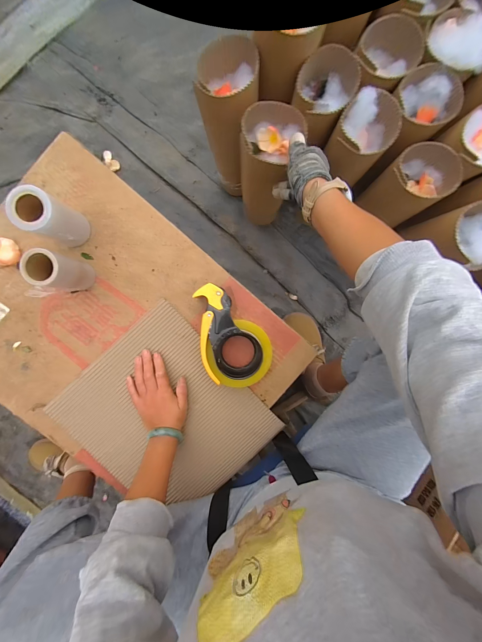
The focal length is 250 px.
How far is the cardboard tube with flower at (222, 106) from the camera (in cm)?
52.8
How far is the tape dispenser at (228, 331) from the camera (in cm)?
43.2
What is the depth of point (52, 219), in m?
0.362
